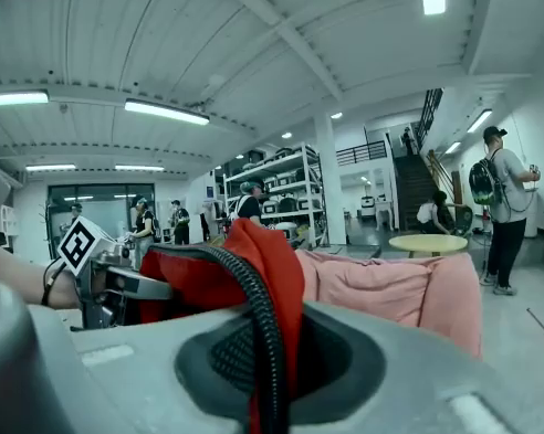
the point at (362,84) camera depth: 2.02 metres
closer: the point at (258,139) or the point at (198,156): The point at (258,139)
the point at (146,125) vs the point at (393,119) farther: The point at (393,119)
